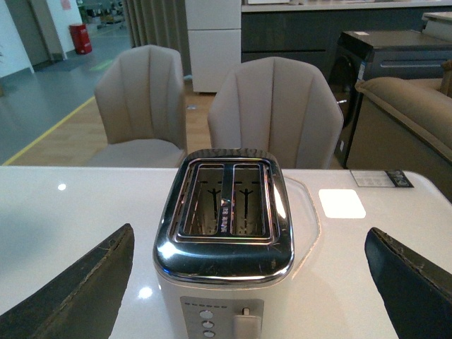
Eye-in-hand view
- planar fingertip move to the toaster near x=224, y=258: left: 10 mm; down: 144 mm
